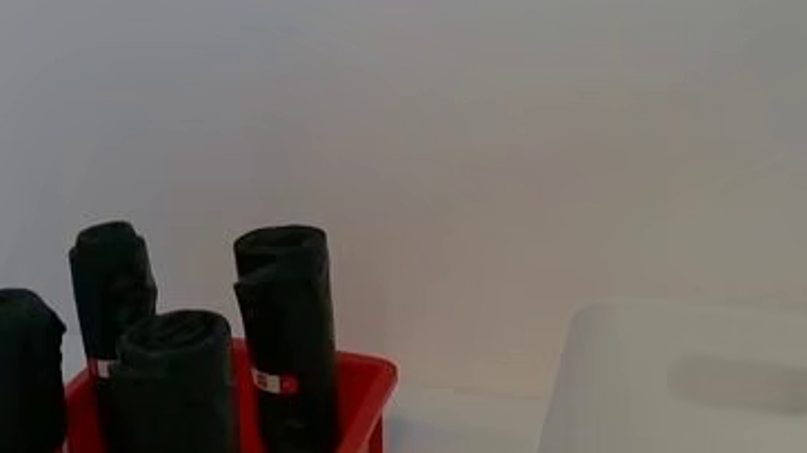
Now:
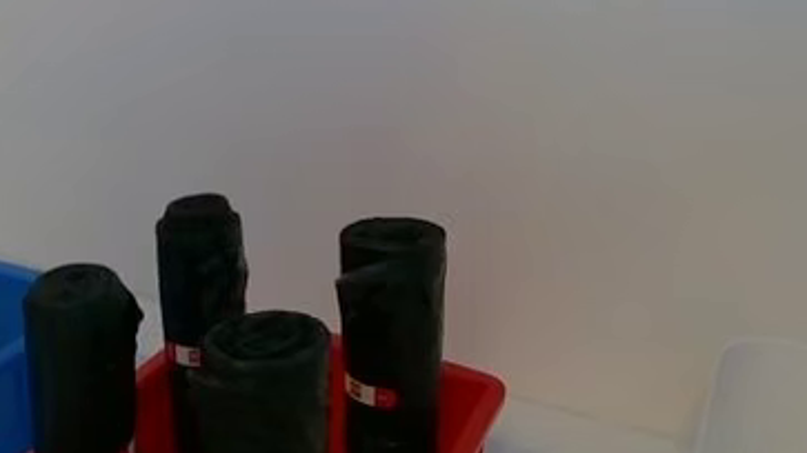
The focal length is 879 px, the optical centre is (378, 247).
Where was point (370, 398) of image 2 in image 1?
[275, 387]
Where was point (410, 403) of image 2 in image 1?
[310, 386]
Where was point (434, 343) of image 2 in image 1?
[325, 330]
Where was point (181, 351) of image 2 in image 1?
[102, 365]
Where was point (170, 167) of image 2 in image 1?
[76, 204]
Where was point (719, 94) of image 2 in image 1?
[554, 97]
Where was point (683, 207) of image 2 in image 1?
[537, 197]
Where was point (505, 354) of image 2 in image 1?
[400, 344]
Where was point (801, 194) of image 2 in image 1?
[631, 176]
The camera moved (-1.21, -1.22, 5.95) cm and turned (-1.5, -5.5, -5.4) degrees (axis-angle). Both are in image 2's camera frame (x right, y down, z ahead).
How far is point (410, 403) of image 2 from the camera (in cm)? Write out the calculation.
Match in image 1: (310, 386)
Lens distortion: small
Corrected for the turn = (310, 386) rotated by (1.5, 5.5, 5.4) degrees = (383, 359)
Disparity in y = 359 - 403 = -44 px
Pixels from centre = 359 - 247 = 112 px
Depth = (focal length · move down - pixels from centre · move ahead) / disparity = (879 · (-1.22) - 112 · 5.95) / (-44) = (-1072.38 - 666.4) / (-44) = -1738.78 / (-44) = 39.5 cm
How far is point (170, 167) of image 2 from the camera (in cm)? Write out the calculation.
Match in image 1: (76, 204)
Lens distortion: small
Corrected for the turn = (76, 204) rotated by (1.5, 5.5, 5.4) degrees = (173, 159)
Disparity in y = 159 - 167 = -8 px, too small to triangulate
Estimated depth ≈ 61.1 cm
